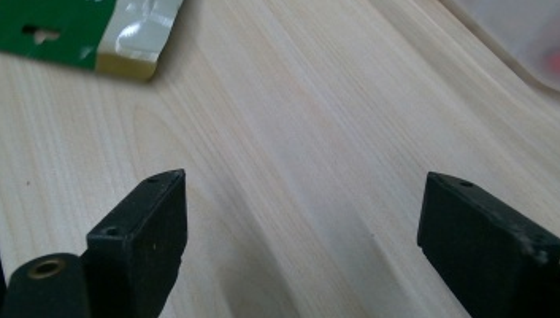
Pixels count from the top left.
I wonder if the surface at (138, 77) is further away from the camera than the surface at (10, 213).
yes
Judging by depth only, is the surface at (5, 96) nearer to the viewer than the surface at (203, 247)?
no
camera to the surface at (410, 161) distance pls
[cm]
13.8cm
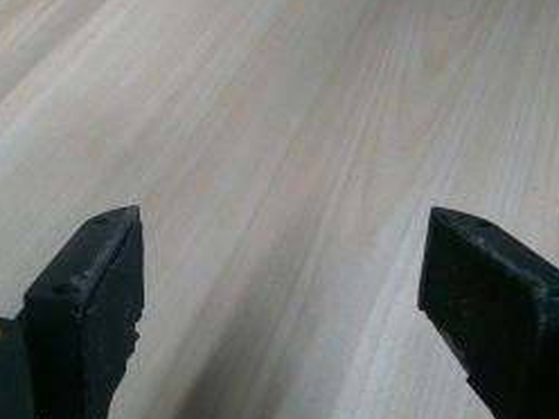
I wonder if the surface at (127, 88) is further away from the camera than the surface at (465, 107).
no
Judging by depth only, is the surface at (366, 181) nearer to the viewer than the surface at (296, 363)?
no
camera to the surface at (240, 19) distance pls
[cm]
19.4cm
